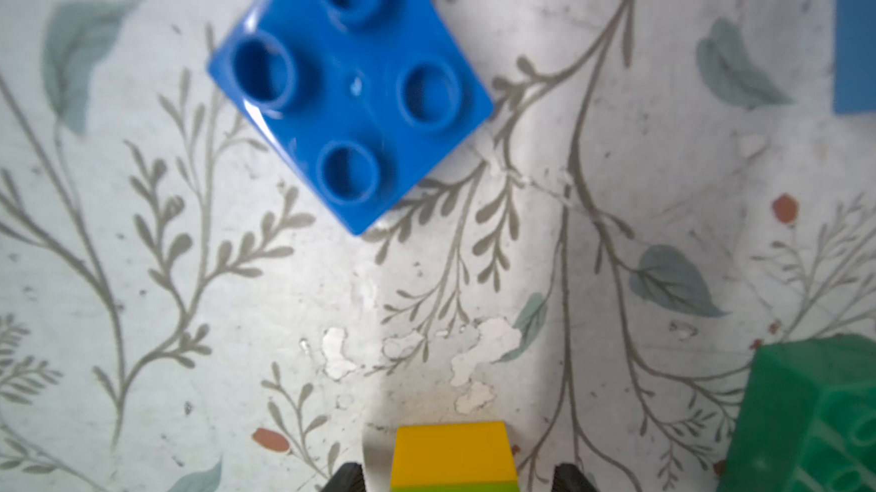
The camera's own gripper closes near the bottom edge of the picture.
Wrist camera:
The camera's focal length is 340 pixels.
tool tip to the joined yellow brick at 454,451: 1.2 cm
